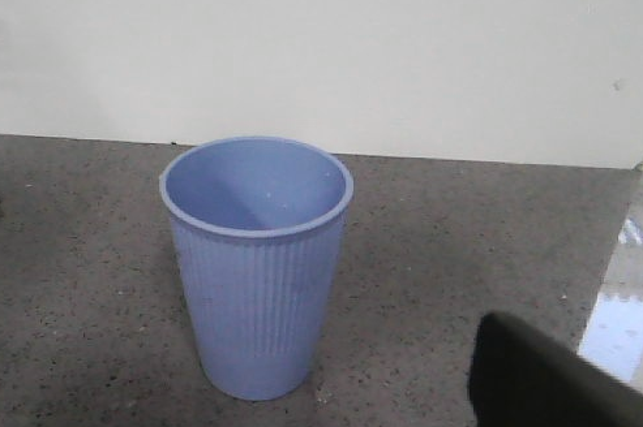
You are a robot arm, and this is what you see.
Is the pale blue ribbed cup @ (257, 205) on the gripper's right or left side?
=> Right.
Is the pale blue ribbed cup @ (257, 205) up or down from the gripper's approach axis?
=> Down.
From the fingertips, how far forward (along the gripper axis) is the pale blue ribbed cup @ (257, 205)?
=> 0.197 m.
